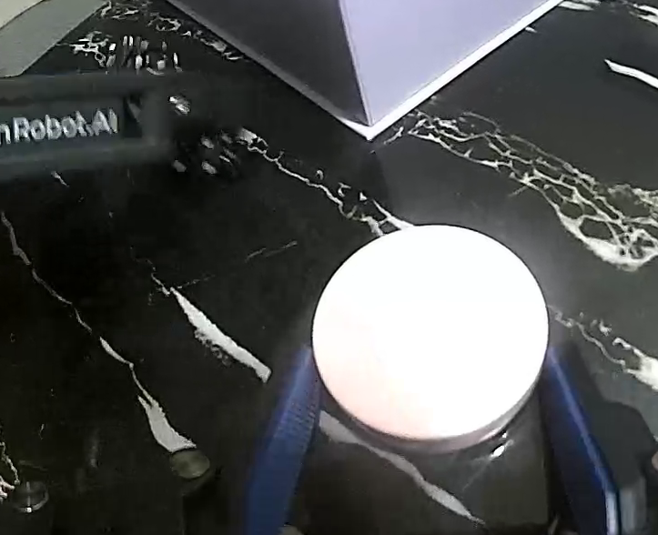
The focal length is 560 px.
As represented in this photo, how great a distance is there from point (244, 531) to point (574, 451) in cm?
5.7

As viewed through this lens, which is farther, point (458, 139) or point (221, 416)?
point (458, 139)

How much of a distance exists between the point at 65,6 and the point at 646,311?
895 mm

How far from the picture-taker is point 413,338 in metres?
0.115

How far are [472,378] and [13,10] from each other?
880 mm

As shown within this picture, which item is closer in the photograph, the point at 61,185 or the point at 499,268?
the point at 499,268

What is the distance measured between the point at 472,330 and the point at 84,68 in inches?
9.48

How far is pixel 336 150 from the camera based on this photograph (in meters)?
0.179

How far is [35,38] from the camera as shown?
71.9 centimetres

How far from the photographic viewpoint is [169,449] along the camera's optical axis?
0.140 m

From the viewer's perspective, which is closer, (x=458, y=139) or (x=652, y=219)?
(x=652, y=219)

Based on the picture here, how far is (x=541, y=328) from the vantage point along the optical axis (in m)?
0.108

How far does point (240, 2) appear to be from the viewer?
192mm

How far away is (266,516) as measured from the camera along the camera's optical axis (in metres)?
0.083

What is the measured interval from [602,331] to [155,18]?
0.256 metres

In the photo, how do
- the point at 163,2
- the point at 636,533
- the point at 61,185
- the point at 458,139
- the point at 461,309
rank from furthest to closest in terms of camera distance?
the point at 163,2 → the point at 61,185 → the point at 458,139 → the point at 461,309 → the point at 636,533

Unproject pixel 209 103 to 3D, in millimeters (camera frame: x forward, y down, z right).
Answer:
(160, -48, -37)

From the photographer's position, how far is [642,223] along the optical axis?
0.138 m

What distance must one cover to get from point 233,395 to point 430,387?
0.191ft

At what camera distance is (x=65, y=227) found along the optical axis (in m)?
0.195

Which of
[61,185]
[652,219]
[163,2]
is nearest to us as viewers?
[652,219]

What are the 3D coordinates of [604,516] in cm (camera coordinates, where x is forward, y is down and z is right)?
(6.9, 3.8, 3.8)

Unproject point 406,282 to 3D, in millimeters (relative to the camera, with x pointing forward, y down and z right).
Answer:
(122, 3, 17)
